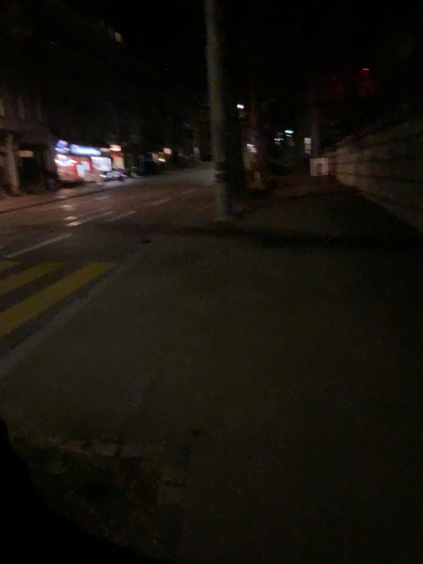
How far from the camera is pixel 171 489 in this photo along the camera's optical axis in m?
2.24

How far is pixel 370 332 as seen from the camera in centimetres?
400

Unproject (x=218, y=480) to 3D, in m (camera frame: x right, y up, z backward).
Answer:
(0.04, -0.98, -2.26)

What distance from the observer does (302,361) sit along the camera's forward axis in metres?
3.56

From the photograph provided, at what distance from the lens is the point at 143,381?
3.47m

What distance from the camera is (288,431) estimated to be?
2627mm

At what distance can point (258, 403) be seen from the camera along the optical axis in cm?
299

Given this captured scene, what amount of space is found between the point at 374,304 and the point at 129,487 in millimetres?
3279

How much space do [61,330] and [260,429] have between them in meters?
2.95

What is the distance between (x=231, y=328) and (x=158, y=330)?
0.71m

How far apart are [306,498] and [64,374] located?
240 centimetres

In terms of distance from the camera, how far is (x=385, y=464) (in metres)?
2.26

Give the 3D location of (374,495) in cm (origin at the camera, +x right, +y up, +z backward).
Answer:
(72, -96, -206)

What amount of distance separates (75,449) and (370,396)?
1.76 m

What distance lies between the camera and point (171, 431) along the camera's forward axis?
272 centimetres

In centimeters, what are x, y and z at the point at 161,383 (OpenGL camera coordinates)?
(-36, -78, -340)

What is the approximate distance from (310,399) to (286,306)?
2056 mm

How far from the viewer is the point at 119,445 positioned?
261 cm
